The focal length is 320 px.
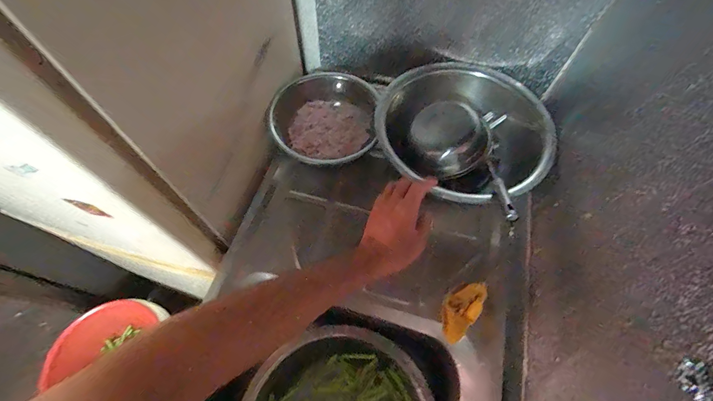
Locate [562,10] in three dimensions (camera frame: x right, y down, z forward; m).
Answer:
(0.365, -0.337, 0.563)

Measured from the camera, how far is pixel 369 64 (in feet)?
2.46

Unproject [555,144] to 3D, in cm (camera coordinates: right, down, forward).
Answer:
(36.2, -10.1, 57.8)

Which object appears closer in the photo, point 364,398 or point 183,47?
point 183,47

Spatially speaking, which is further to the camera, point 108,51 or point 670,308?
point 108,51

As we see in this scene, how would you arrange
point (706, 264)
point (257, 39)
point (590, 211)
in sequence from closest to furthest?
point (706, 264) < point (590, 211) < point (257, 39)

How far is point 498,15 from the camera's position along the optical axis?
60.1cm

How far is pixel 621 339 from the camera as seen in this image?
334 mm

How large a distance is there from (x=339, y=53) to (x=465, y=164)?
40.1 centimetres

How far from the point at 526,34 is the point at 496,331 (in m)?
0.55

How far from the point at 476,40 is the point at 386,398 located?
719 mm

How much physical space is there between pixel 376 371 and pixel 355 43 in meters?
0.69

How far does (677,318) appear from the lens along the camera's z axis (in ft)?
0.90

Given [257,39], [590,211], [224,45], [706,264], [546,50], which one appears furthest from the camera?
[546,50]

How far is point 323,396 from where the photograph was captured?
0.58 m

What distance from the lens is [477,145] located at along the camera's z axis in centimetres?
60.2

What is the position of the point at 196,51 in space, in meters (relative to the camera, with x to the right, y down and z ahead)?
(-0.244, -0.227, 0.484)

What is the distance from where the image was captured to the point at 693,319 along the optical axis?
0.858ft

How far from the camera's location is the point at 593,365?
1.179ft

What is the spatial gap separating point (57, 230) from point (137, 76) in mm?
536

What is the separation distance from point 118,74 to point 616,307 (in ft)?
2.18

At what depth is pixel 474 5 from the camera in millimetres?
597

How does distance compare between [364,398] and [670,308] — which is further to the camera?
[364,398]
